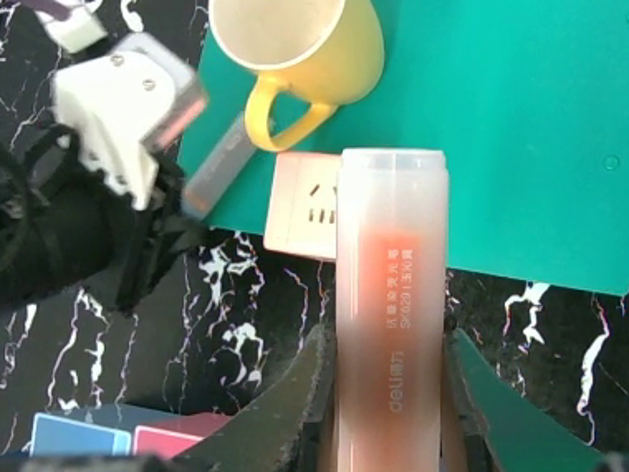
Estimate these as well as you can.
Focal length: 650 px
Q: how far away is point (x=460, y=242) from the camera in this shot
In inches, please. Number only.
A: 15.6
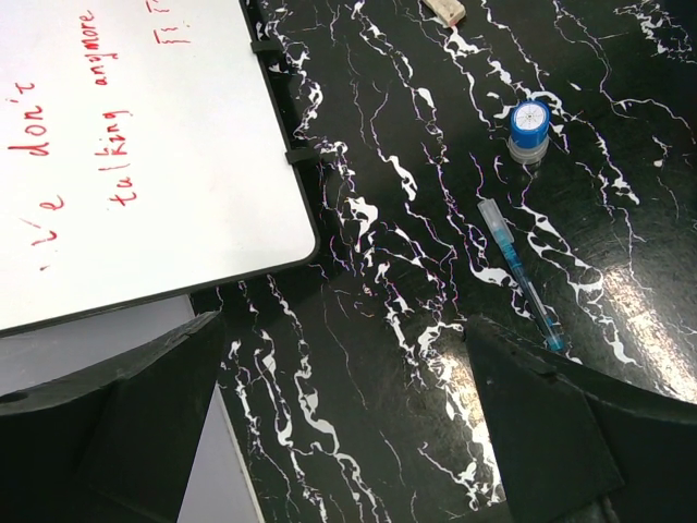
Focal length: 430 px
Q: how far away is the thin blue pen @ (x=520, y=272) from the camera in this shot
In inches, please. Number only.
A: 14.4
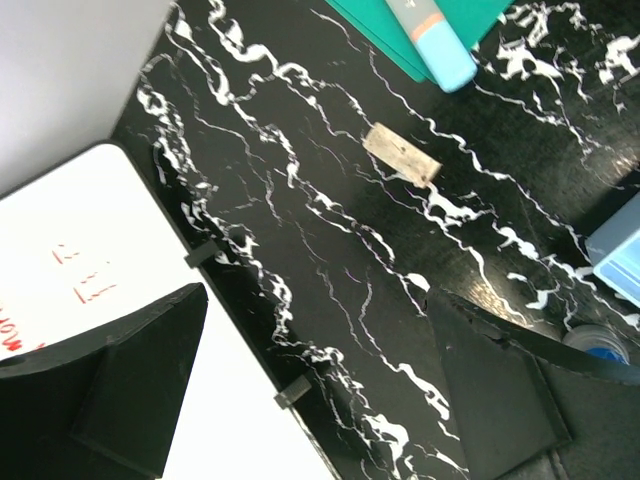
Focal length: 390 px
Q: how far away is point (x=83, y=109) from the camera in this shot
In inches, please. Number only.
A: 15.0
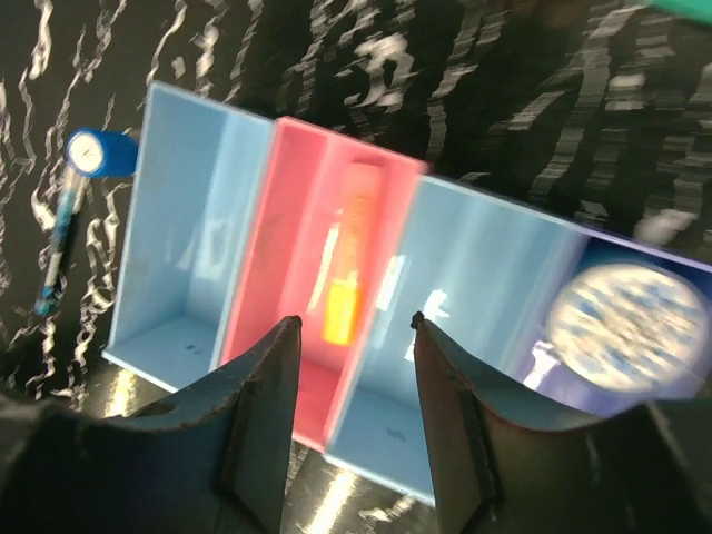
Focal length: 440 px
Q: how far away is the orange marker @ (x=343, y=299) from the camera in this shot
In inches, please. Number only.
A: 11.1
